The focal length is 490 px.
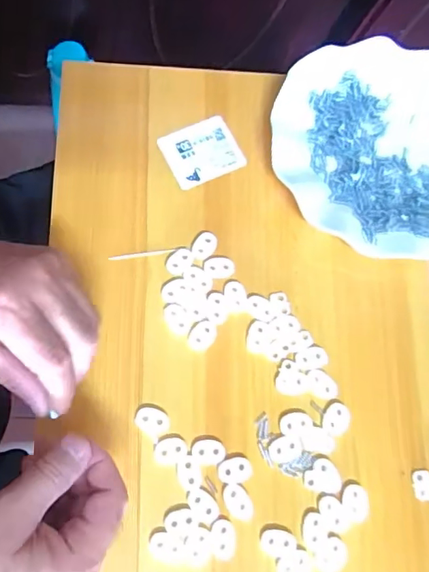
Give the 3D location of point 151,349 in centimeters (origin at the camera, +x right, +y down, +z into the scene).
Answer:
(-5.0, 4.8, 36.5)

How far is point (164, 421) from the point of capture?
35.0 centimetres

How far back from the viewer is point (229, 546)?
340mm

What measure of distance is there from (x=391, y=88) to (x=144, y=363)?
12.30 inches

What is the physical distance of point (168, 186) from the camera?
0.404 metres

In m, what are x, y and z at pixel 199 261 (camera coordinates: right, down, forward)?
(-0.016, -0.018, 0.386)

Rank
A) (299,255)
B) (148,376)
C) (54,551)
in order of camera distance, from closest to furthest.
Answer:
(54,551) → (148,376) → (299,255)

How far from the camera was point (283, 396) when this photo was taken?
1.243ft

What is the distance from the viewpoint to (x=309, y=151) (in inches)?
16.99

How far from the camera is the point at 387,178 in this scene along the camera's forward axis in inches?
17.48

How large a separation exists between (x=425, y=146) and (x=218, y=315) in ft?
0.753

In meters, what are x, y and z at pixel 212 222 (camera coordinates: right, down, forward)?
(-0.007, -0.050, 0.403)

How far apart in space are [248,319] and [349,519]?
0.151 m

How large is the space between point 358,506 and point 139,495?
151mm

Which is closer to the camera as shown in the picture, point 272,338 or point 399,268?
point 272,338

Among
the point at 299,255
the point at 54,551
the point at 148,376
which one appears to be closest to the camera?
the point at 54,551

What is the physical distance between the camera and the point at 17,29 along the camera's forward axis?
705mm

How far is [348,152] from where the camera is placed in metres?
0.442

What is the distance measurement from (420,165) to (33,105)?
718 mm

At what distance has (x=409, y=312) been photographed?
1.395 feet

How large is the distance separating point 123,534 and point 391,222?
0.305m

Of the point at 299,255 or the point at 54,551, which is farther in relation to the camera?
the point at 299,255
